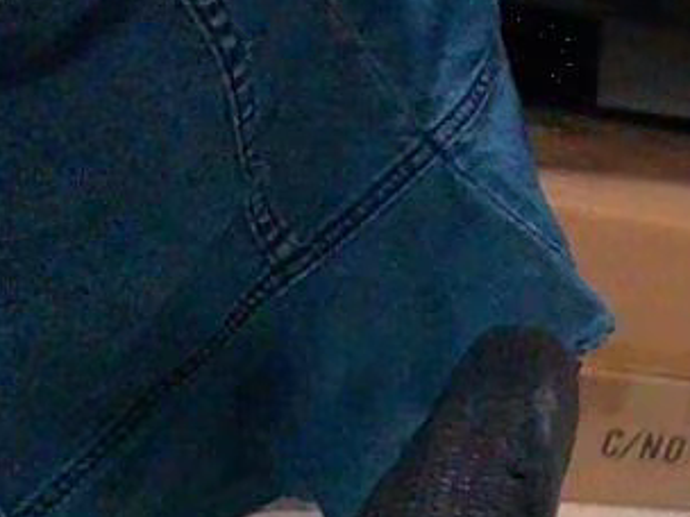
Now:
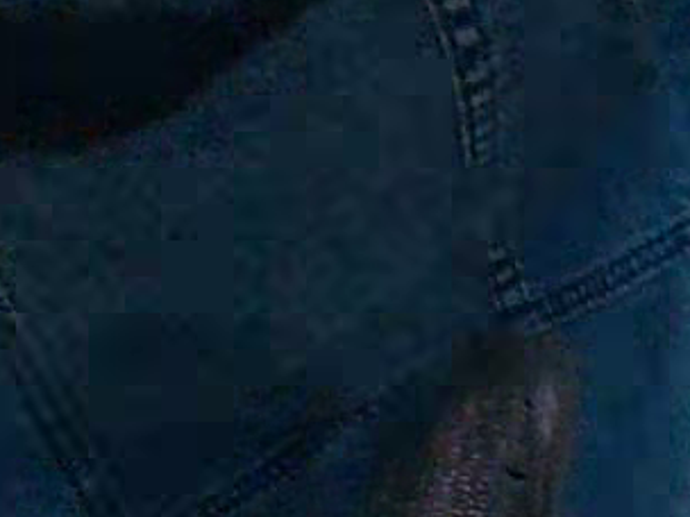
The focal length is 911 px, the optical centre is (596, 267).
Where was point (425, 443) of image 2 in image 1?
on the gripper
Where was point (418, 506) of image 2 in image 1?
on the gripper
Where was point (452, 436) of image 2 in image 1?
on the gripper
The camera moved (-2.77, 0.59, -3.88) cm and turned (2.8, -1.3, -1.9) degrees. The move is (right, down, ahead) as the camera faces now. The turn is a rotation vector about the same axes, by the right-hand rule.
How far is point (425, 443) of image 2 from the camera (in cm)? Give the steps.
In image 1: it moves with the camera, so can't triangulate
Estimated depth ≈ 7.1 cm
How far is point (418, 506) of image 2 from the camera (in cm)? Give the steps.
In image 1: it moves with the camera, so can't triangulate
Estimated depth ≈ 6.5 cm
